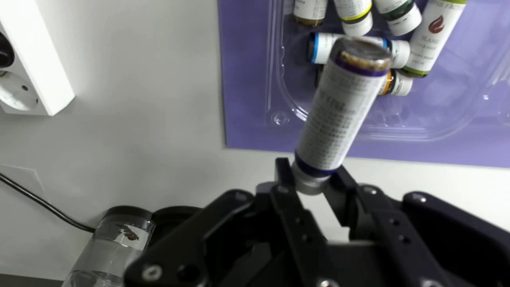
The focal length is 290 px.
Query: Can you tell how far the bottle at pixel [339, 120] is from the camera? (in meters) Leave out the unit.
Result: 0.127
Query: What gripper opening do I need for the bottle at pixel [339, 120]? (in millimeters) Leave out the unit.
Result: 23
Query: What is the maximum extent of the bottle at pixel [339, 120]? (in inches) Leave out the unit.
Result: 3.2
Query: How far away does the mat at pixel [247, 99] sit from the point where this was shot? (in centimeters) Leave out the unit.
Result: 29.3
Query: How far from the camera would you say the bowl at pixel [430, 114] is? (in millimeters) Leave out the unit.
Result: 283
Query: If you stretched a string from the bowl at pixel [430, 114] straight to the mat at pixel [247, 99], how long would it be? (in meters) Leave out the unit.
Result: 0.179
